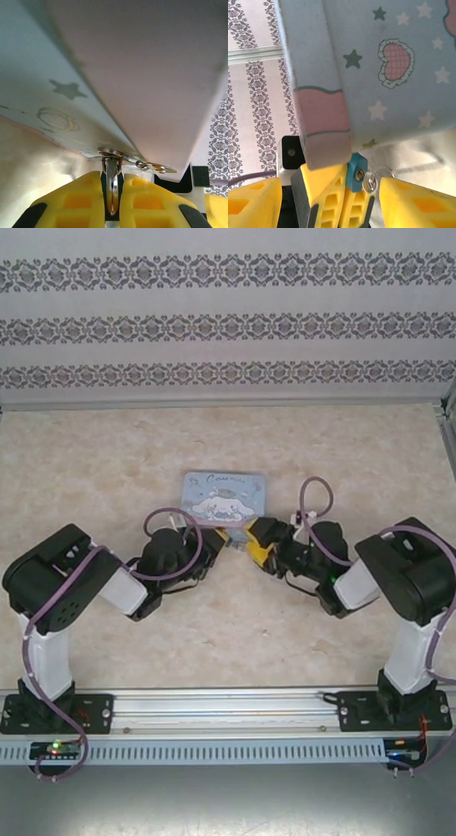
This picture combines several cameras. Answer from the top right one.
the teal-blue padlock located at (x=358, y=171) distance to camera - 5.0 in
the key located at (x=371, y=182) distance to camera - 5.4 in
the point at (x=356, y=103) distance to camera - 2.4 in
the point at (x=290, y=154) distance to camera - 8.2 in
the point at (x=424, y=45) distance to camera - 2.8 in
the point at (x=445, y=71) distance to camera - 2.8 in
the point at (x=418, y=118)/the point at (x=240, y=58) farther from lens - the point at (x=240, y=58)
